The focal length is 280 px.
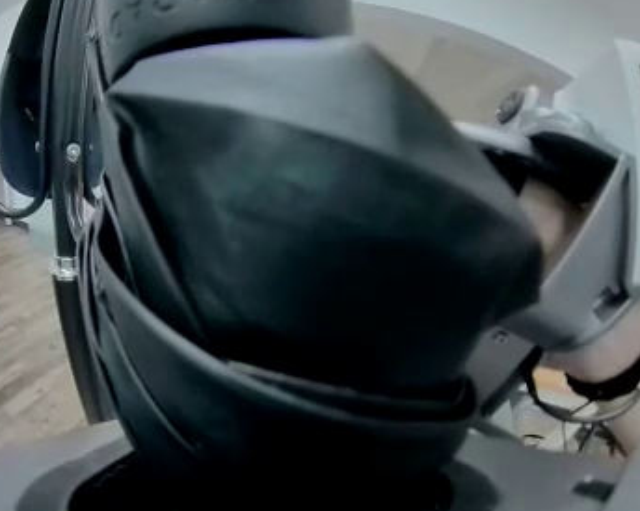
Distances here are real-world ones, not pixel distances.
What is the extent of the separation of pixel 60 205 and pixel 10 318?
188.6cm

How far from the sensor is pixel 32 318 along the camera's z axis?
1141mm

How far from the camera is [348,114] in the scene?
47 mm

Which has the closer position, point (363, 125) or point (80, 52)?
point (363, 125)

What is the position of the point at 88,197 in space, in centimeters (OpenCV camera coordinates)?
(-23.0, -6.4, 22.1)

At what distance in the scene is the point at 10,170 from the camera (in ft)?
0.515

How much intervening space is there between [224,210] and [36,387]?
5.314ft

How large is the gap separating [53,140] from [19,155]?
3.9cm

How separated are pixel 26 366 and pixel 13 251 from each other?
161.2cm

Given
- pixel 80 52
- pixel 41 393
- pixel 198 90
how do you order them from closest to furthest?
pixel 198 90
pixel 80 52
pixel 41 393

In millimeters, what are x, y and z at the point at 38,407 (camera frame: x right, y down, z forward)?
(-1207, 672, 737)

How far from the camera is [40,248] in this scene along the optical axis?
1829 mm

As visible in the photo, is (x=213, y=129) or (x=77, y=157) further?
(x=77, y=157)

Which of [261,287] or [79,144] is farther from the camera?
[79,144]

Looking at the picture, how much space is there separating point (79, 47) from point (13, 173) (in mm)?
132

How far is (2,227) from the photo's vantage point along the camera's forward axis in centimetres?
188.0

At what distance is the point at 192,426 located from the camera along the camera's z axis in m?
0.052

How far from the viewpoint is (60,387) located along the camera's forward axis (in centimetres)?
88.3

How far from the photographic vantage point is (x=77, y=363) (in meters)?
0.252

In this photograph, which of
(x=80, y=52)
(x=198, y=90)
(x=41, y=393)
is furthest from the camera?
(x=41, y=393)

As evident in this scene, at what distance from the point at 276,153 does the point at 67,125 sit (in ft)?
0.863

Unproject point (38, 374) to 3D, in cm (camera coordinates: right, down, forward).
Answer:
(-135.5, 58.1, 87.0)

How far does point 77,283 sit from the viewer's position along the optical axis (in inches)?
8.76
